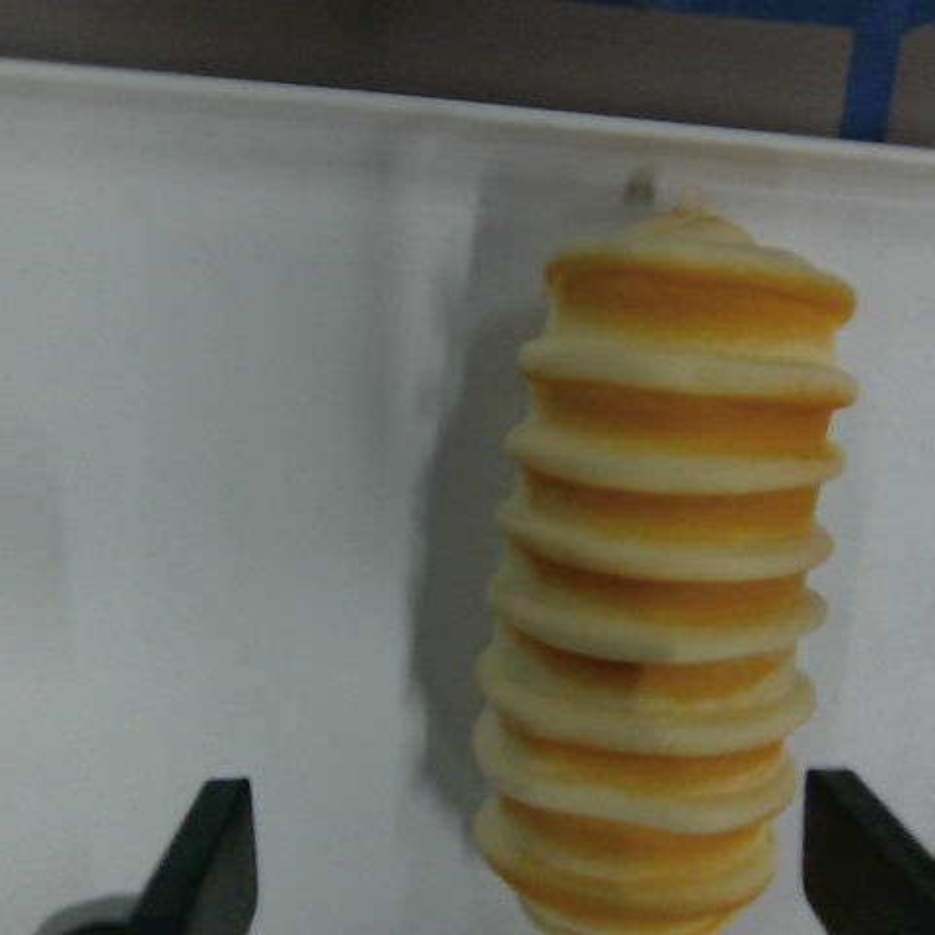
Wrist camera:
- How far forward of the tool tip is the tray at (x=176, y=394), along the tool axis in cm?
- Approx. 3.8 cm
- For the next grasp on the tray, shift left or shift right?
- Left
- The tray relative to the end effector axis, up/down, as seen from the wrist camera in cm?
- Up: 6.9 cm
